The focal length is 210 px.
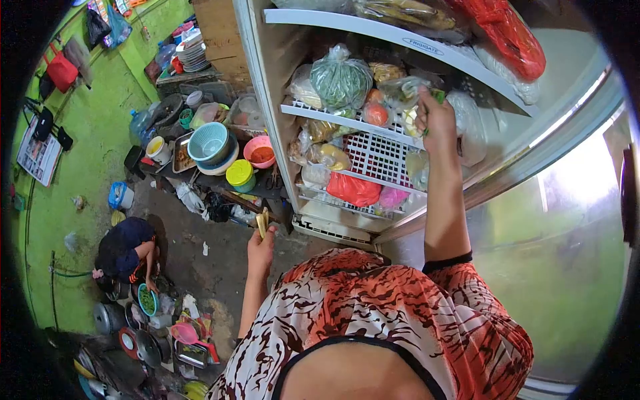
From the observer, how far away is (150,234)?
4.094 feet

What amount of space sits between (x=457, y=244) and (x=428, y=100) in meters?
0.27

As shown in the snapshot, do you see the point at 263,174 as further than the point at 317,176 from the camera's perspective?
Yes

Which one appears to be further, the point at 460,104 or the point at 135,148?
the point at 135,148

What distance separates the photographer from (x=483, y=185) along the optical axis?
0.34 meters

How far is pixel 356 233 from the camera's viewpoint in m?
1.18

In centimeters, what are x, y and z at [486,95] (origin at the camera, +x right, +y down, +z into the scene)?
(37.9, -23.3, 32.5)

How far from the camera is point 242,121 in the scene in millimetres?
886

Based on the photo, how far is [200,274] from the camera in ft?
4.17

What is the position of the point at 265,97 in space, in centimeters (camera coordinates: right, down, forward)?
(-11.4, -18.8, 35.2)

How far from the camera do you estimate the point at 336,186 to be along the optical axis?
0.73 metres

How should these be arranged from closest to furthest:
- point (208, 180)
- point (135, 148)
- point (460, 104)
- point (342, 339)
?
point (342, 339) < point (460, 104) < point (208, 180) < point (135, 148)

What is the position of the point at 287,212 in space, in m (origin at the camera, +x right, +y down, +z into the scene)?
(-0.237, 0.108, 1.312)

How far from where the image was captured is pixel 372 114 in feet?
1.23

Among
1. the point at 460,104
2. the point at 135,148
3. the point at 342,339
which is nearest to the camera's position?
the point at 342,339

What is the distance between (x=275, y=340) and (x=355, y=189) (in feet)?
1.93

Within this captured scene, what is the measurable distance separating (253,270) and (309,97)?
401 mm

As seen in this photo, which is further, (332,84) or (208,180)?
(208,180)

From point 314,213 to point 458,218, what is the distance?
35.47 inches

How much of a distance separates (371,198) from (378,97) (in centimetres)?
42.3

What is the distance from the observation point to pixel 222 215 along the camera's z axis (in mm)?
1180

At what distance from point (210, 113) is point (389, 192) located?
35.11 inches

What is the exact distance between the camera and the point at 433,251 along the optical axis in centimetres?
34.6
